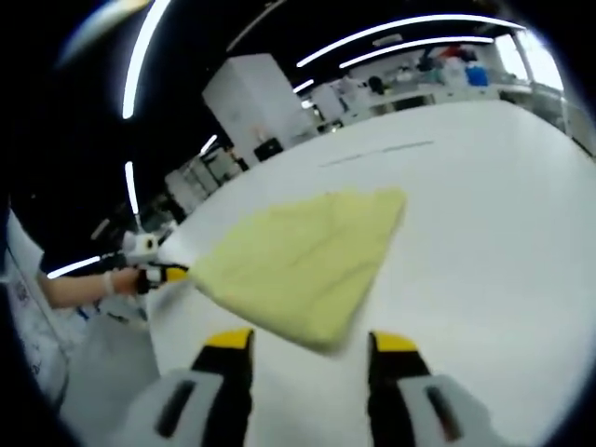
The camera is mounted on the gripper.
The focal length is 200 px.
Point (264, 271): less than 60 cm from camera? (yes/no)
yes

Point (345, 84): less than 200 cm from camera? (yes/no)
no

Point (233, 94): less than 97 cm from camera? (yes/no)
no

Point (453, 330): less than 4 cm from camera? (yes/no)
no

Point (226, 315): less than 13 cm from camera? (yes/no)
no

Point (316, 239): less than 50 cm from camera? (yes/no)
yes

